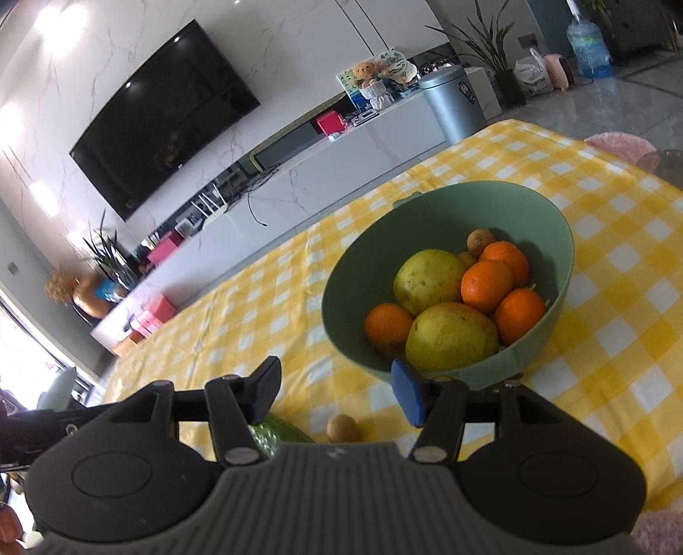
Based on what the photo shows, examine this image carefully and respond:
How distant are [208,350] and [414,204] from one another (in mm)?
379

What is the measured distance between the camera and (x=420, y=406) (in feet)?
0.28

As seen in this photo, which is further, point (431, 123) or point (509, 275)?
point (431, 123)

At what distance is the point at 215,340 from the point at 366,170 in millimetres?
1389

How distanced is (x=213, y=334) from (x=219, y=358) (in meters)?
0.08

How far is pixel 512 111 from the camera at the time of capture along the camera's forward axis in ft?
4.68

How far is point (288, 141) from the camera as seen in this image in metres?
1.77

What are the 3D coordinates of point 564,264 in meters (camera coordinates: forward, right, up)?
(0.173, 0.150, 0.014)

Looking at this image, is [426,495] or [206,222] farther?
[206,222]

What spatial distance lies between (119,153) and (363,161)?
150.6 cm

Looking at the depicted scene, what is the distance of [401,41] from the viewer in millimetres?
1420

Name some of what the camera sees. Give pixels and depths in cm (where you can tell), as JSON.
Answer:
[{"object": "bowl", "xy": [550, 238], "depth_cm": 19.7}, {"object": "wall", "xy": [59, 25]}]

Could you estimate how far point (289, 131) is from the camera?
1.72 meters

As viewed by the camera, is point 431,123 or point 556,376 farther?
point 431,123

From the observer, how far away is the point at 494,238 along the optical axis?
260mm

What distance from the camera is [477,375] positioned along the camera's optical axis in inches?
5.20

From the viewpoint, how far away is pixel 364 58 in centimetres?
147.9

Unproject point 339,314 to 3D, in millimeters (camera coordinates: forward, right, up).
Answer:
(254, 2, -22)
